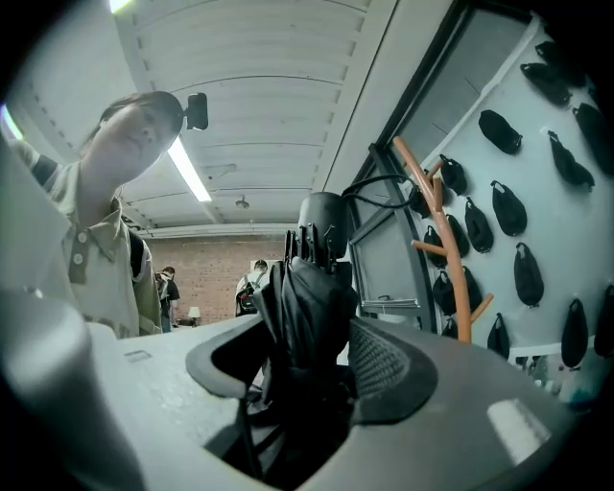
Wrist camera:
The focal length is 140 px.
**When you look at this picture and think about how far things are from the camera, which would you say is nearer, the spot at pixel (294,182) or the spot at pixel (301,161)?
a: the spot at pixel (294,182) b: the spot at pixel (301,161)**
b: the spot at pixel (301,161)

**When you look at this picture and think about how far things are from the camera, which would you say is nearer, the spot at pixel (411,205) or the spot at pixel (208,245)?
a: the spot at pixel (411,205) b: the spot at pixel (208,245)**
a: the spot at pixel (411,205)

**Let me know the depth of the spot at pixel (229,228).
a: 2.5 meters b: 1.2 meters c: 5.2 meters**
a: 2.5 meters

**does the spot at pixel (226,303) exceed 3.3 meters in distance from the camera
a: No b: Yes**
a: No

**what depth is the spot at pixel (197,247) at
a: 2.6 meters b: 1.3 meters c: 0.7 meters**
a: 2.6 meters

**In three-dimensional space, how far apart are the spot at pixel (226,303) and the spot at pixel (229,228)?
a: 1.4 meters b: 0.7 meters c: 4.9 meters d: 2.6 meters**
a: 1.4 meters

